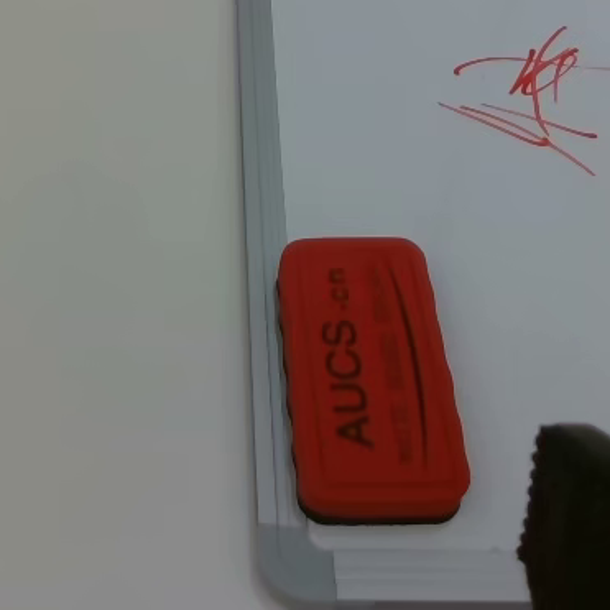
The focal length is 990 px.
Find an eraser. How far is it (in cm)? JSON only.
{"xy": [365, 382], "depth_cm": 33.5}
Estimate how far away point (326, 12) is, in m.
0.479
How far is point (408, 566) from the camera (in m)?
0.313
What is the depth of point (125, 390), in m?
0.354
